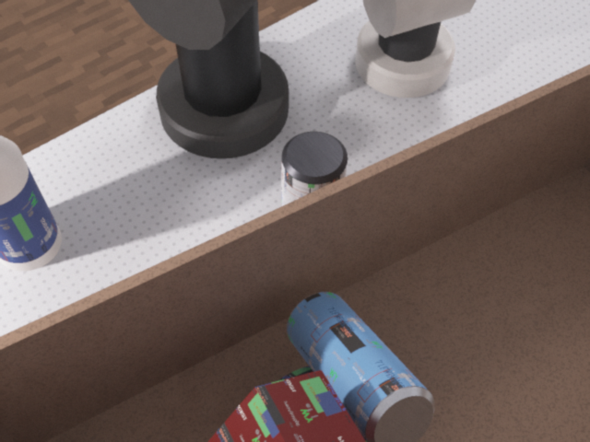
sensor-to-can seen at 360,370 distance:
49 cm
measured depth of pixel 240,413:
44 cm
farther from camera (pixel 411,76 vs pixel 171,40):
Pixel 411,76
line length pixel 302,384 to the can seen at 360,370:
5 cm
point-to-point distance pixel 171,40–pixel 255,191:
17 cm
